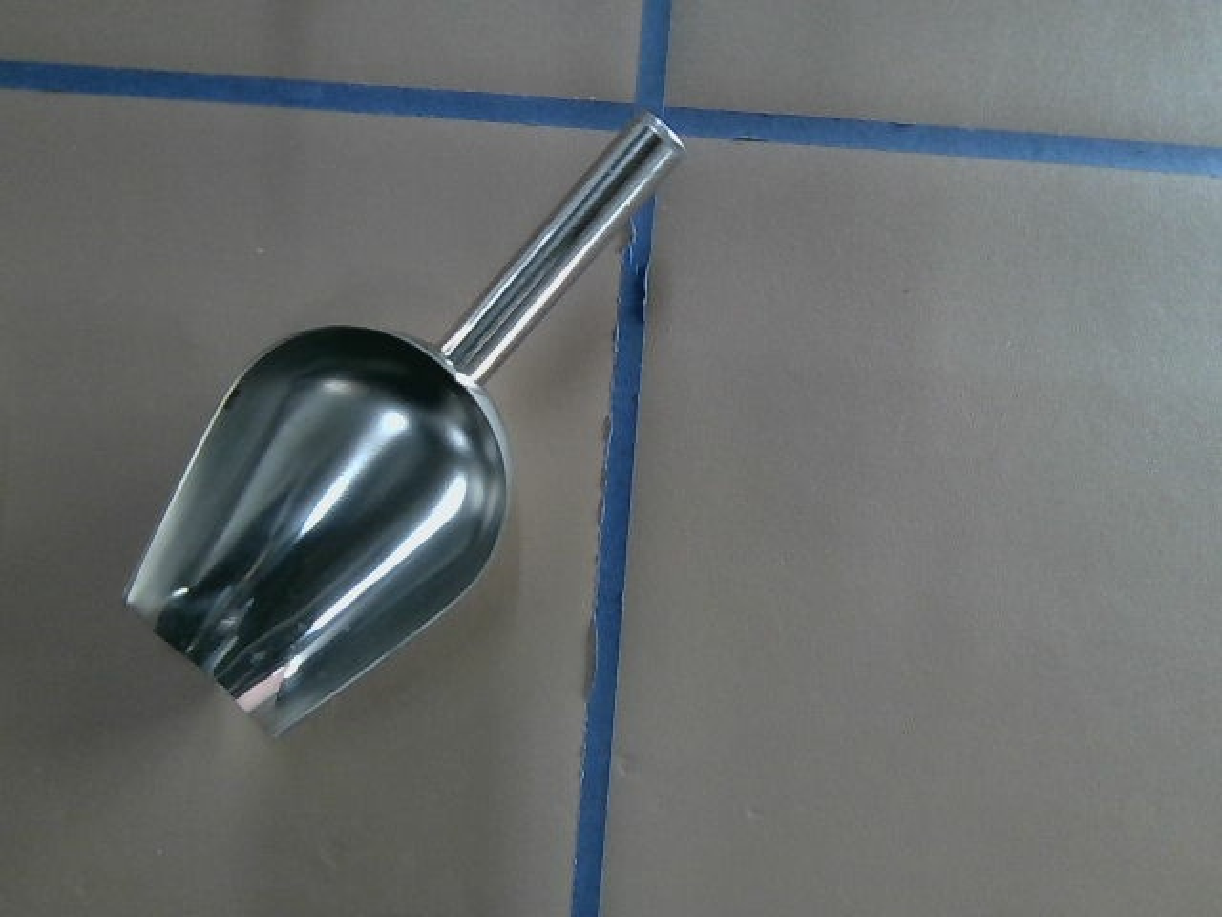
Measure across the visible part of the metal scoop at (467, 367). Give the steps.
Real span ≈ 22.9 cm
Edge pixels: (184, 652), (676, 159)
Span in pixels = √((676 - 184)² + (652 - 159)²) = 697 px
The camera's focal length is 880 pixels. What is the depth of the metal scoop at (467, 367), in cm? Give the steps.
Distance = focal length × real span / span in pixels = 880 × 22.9 / 697 = 28.9 cm
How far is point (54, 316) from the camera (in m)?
0.315
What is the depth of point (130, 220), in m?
0.314
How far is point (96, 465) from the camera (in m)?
0.316
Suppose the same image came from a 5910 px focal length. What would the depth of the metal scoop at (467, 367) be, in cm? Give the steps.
Distance = focal length × real span / span in pixels = 5910 × 22.9 / 697 = 194.2 cm
